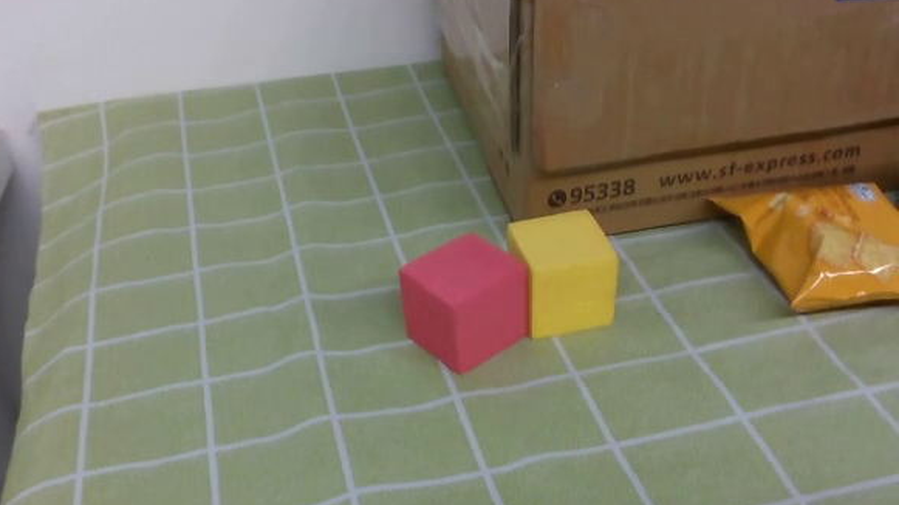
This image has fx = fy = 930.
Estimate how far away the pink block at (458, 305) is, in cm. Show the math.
Actual span ≈ 5.8 cm
Edge pixels: (409, 332), (526, 269)
Apparent span = sqrt((526 - 409)^2 + (332 - 269)^2) = 133 px
Distance from the camera = focal length * actual span / apparent span = 930 * 5.8 / 133 = 40.6 cm
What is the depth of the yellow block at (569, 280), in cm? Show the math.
Actual span ≈ 5.0 cm
Edge pixels: (556, 215), (580, 329)
Apparent span = sqrt((580 - 556)^2 + (329 - 215)^2) = 116 px
Distance from the camera = focal length * actual span / apparent span = 930 * 5.0 / 116 = 40.1 cm
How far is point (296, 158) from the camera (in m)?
0.555
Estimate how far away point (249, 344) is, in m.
0.421
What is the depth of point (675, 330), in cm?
40.1
